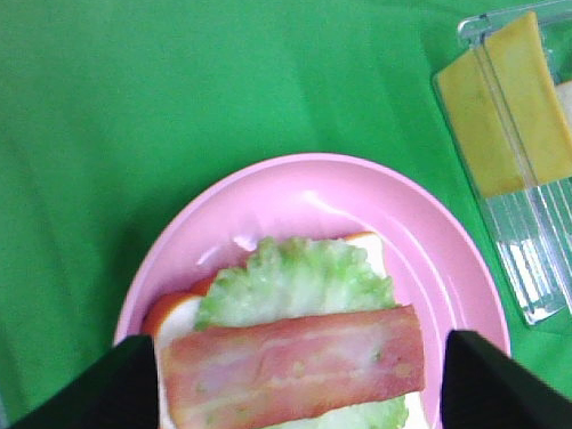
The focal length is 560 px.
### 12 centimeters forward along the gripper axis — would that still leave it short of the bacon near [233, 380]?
no

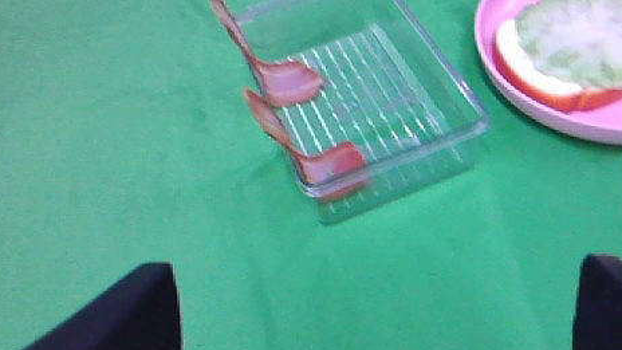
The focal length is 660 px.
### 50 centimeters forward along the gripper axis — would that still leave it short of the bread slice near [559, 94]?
no

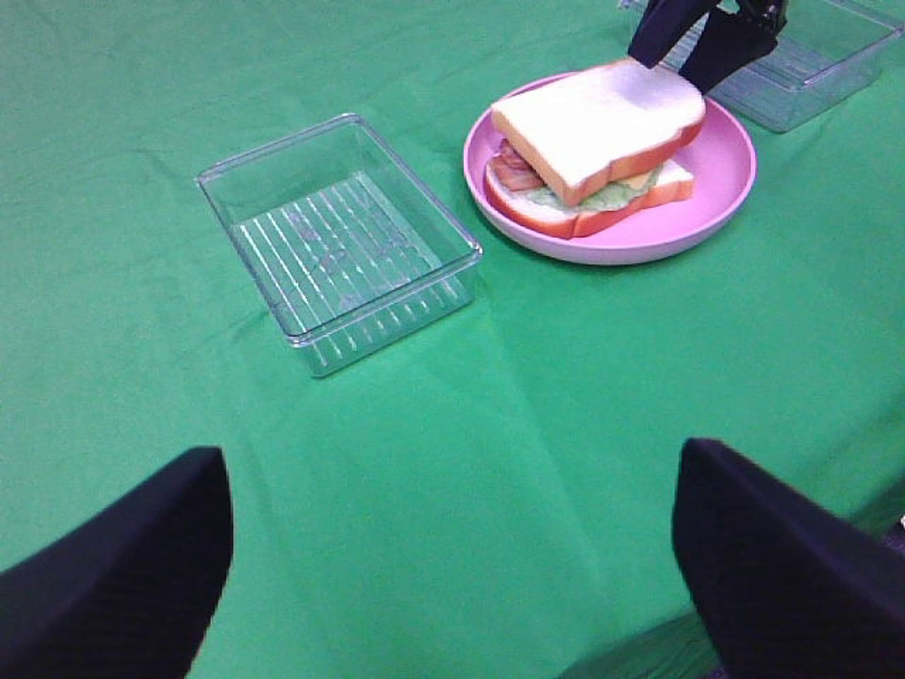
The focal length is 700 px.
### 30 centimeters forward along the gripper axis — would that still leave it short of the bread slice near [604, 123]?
yes

